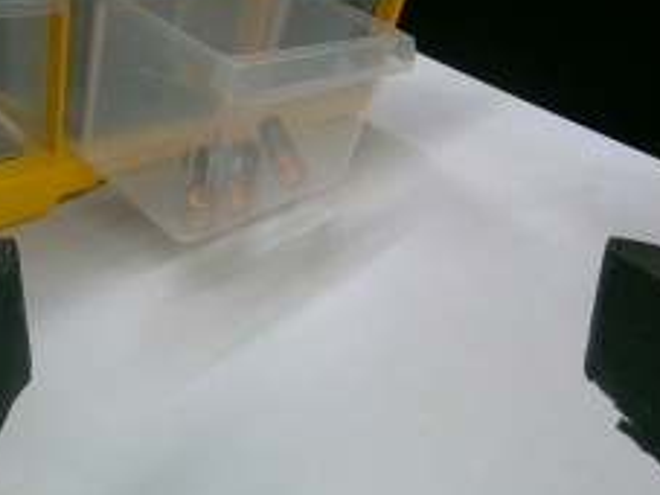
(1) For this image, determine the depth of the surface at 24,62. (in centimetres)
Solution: 23.6 cm
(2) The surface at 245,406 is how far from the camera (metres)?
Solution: 0.223 m
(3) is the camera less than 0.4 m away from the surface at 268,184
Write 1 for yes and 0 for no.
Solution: 1
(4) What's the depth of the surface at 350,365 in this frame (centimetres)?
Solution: 25.7 cm
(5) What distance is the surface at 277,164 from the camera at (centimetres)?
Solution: 26.3 cm
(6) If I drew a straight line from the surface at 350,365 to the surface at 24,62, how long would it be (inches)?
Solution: 7.0 in
